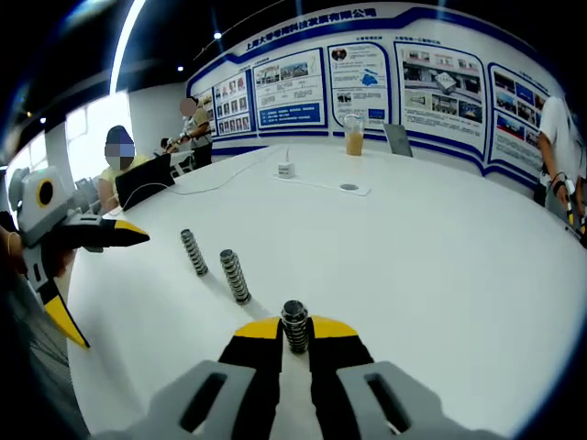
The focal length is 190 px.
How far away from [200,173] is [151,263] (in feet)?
1.779

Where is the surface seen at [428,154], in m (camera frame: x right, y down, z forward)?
(1.338, -0.733, 1.526)

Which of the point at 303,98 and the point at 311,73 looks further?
the point at 303,98

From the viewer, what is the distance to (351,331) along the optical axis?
0.082 meters

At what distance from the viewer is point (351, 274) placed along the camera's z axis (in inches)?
7.65

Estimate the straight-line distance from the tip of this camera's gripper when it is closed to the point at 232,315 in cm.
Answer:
7.4

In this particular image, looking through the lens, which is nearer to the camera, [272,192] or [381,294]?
[381,294]

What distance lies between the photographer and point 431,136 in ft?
4.627

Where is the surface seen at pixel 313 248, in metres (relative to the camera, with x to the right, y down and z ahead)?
(0.020, 0.028, 0.237)

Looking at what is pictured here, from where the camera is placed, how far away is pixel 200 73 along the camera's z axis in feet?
9.034

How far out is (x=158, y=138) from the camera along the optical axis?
329.9 centimetres

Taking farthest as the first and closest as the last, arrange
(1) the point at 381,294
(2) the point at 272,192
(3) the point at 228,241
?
(2) the point at 272,192, (3) the point at 228,241, (1) the point at 381,294

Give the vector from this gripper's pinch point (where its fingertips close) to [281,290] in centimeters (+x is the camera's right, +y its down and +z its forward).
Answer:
(-2.0, 0.1, 5.8)

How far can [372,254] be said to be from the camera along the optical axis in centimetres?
21.8

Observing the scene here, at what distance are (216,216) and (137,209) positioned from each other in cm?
35.3

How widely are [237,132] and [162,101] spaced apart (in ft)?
8.118

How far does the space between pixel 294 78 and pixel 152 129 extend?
3522 mm

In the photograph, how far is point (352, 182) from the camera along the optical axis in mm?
437

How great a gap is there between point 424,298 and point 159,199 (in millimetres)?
649

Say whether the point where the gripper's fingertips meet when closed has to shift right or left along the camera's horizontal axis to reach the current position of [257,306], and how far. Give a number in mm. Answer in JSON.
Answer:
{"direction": "left", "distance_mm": 41}

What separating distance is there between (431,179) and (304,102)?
2.130 metres

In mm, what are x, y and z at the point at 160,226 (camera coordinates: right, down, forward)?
(-273, 1, 318)

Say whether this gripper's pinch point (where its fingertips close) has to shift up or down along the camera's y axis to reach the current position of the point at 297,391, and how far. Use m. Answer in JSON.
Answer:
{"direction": "down", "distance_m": 0.052}

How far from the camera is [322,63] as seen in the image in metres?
1.624

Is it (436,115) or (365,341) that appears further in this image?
(436,115)

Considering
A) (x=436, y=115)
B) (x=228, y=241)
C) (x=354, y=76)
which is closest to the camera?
(x=228, y=241)

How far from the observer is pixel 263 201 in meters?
0.375
